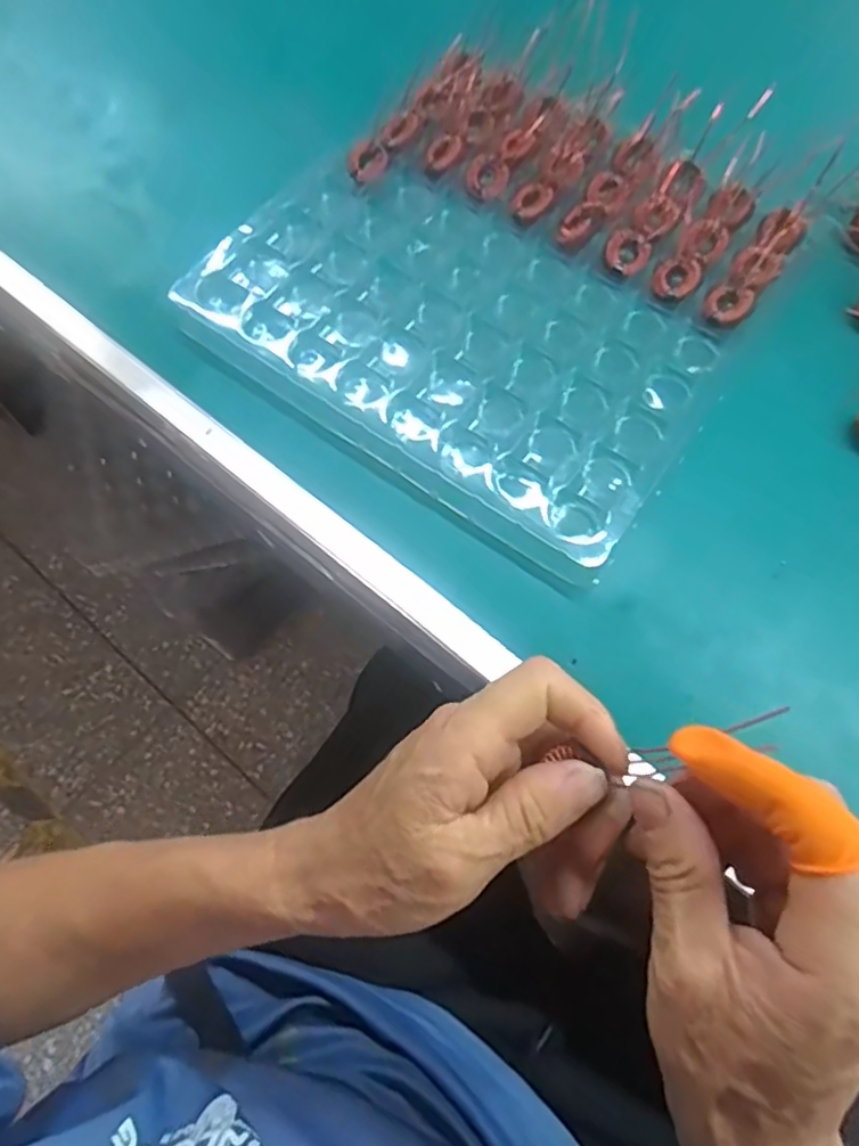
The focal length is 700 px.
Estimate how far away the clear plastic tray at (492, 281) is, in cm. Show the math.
Opposite edges: (187, 272), (613, 553)
Physical size ≈ 30.4 cm
Size in the image = √((613 − 187)² + (553 − 272)²) = 510 px
Depth = focal length × physical size / size in the image = 700 × 30.4 / 510 = 41.7 cm
